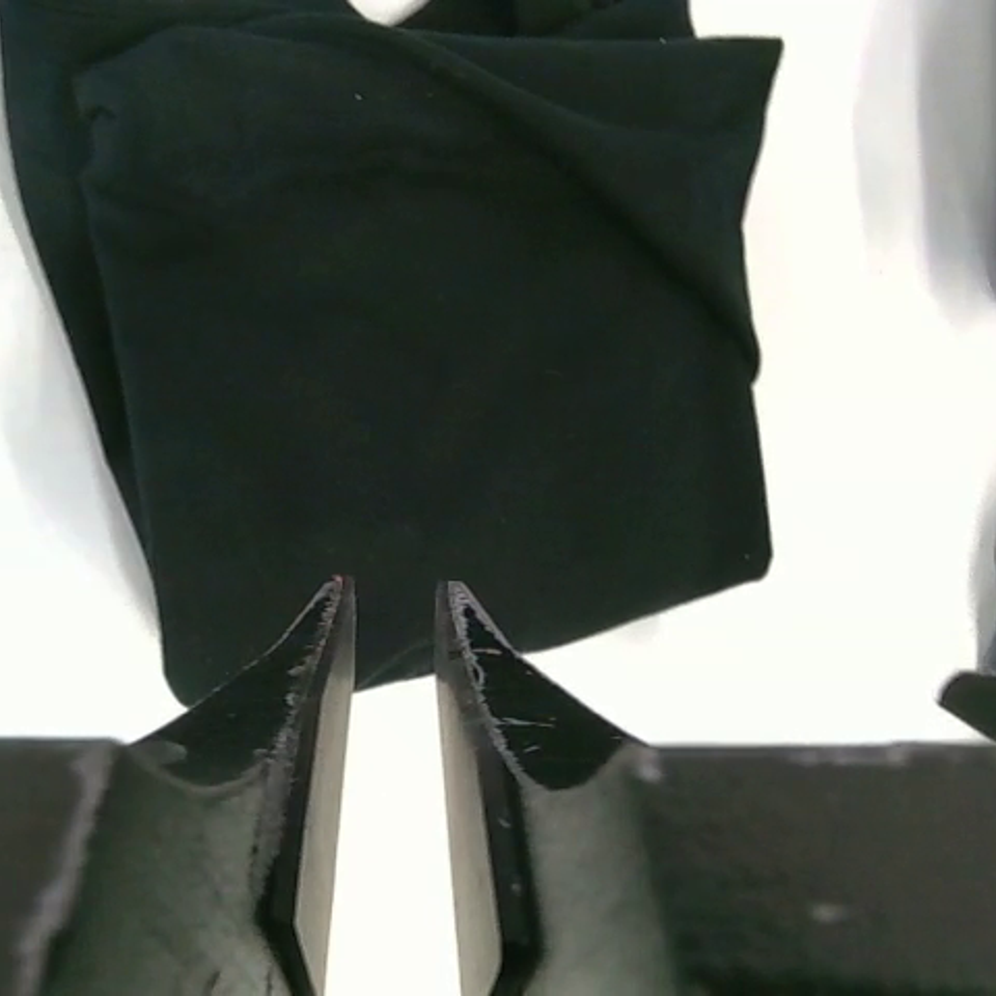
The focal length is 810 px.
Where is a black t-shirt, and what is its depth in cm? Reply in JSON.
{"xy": [401, 289], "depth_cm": 22.9}
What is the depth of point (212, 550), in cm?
20.6
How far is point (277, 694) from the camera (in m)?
0.09
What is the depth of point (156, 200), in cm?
21.7
